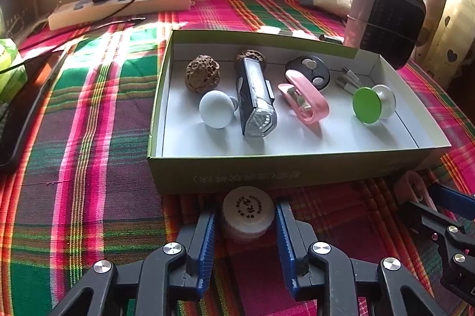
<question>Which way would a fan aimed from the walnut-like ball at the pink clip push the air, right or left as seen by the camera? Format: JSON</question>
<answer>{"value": "right"}</answer>
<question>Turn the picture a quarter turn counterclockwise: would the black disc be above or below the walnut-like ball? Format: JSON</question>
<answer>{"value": "above"}</answer>
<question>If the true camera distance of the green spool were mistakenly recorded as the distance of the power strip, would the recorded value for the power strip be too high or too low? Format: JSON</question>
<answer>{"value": "too low"}</answer>
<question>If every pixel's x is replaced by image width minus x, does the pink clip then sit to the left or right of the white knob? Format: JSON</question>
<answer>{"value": "left"}</answer>
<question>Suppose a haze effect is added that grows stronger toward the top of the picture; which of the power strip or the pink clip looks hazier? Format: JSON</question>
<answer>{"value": "the power strip"}</answer>
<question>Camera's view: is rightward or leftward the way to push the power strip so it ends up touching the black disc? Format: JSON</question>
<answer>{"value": "rightward"}</answer>
